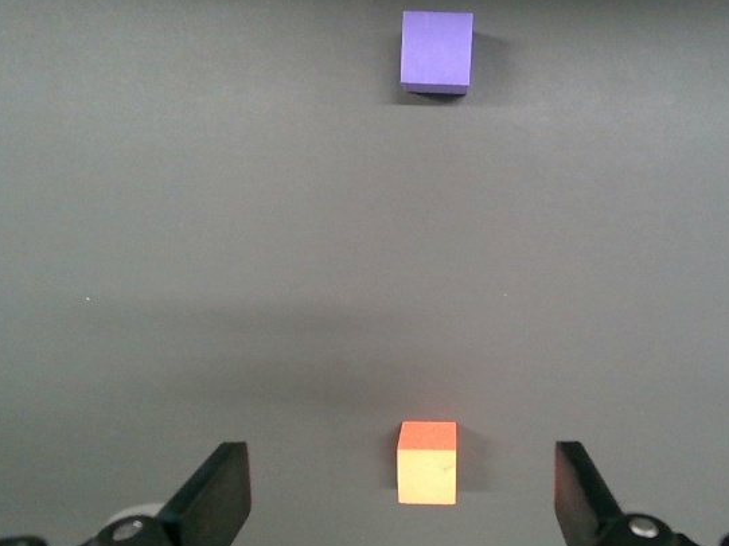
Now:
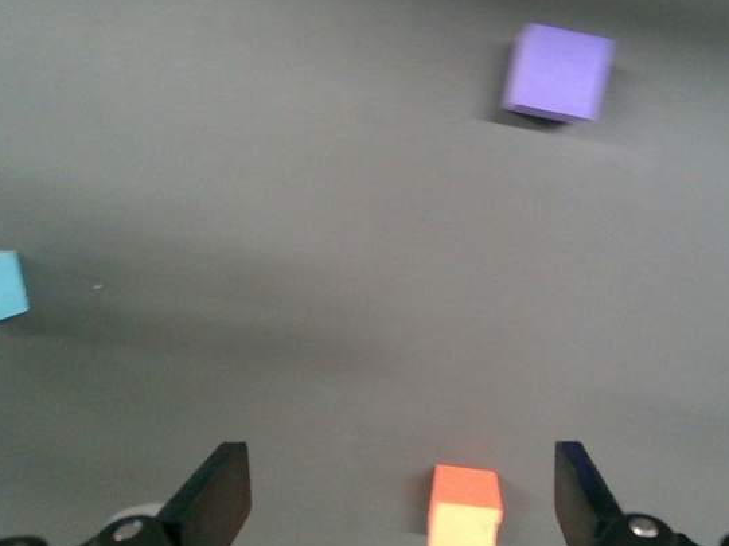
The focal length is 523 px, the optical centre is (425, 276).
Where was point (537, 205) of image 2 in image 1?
[449, 171]
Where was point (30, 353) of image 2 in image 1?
[38, 365]
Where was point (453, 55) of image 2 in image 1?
[353, 51]
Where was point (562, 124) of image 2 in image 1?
[458, 96]
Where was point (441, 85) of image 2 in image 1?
[347, 79]
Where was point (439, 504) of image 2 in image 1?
[399, 453]
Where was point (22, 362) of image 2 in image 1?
[33, 374]
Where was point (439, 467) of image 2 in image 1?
[404, 424]
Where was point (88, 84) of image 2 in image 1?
[53, 126]
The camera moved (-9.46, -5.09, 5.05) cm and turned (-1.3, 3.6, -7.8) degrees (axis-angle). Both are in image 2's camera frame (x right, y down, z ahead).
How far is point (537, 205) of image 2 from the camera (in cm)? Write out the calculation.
In image 1: (449, 171)
Lens distortion: small
Corrected for the turn = (449, 171) rotated by (1.3, -3.6, 7.8) degrees = (431, 161)
Shift in x = 431 - 537 = -106 px
Pixels from centre = 431 - 425 = 6 px
Depth = (focal length * move right - pixels from centre * move ahead) / shift = (523 * (-9.46) - 6 * 5.05) / (-106) = (-4947.58 - 30.3) / (-106) = -4977.88 / (-106) = 47.0 cm
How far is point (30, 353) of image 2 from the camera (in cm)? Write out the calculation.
In image 1: (38, 365)
Lens distortion: small
Corrected for the turn = (38, 365) rotated by (1.3, -3.6, 7.8) degrees = (-23, 299)
Shift in y = 299 - 353 = -54 px
Pixels from centre = 299 - 276 = 23 px
Depth = (focal length * move down - pixels from centre * move ahead) / shift = (523 * (-5.09) - 23 * 5.05) / (-54) = (-2662.07 - 116.15) / (-54) = -2778.22 / (-54) = 51.4 cm
